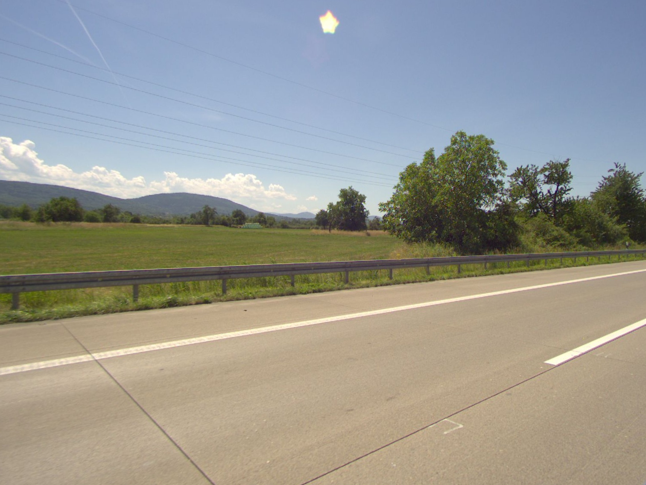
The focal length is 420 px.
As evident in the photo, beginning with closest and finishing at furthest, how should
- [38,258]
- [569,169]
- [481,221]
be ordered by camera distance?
[38,258], [481,221], [569,169]

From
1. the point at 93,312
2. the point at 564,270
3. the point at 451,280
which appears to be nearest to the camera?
the point at 93,312

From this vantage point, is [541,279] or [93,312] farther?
[541,279]

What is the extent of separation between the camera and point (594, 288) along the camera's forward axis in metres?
12.1

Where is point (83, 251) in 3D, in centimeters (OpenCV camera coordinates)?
(-2044, 76, 3741)

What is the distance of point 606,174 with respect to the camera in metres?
62.4

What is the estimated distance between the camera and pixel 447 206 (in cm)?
3264

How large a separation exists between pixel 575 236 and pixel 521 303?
128 feet

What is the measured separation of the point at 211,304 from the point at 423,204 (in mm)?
27728

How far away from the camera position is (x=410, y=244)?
3218 centimetres

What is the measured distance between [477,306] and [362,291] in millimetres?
3293

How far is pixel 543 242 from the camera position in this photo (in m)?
39.3

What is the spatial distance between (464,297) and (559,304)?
6.84 ft

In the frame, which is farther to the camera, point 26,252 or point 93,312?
point 26,252

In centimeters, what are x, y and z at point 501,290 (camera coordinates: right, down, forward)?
(491, 128, 1142)

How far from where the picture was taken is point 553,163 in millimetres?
46725

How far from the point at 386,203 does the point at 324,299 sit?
96.7 ft

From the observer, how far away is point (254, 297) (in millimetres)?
10230

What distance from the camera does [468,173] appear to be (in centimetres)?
3627

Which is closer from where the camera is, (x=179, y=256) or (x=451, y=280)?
(x=451, y=280)

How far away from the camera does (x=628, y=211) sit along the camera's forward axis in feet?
198

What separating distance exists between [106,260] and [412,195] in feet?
78.3

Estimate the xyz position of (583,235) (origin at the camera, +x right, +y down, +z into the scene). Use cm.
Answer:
(2872, -77, 4526)
